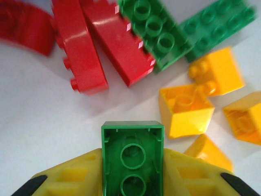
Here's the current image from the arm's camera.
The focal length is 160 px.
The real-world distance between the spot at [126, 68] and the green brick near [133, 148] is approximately 53 mm.
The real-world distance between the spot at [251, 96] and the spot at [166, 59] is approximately 85 mm.
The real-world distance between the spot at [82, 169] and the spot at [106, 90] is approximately 77 mm.
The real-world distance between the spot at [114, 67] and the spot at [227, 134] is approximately 119 mm.
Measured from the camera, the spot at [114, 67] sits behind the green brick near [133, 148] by 46 mm.
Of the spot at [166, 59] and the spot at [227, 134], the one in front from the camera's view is the spot at [166, 59].
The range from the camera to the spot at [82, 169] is 71 mm.
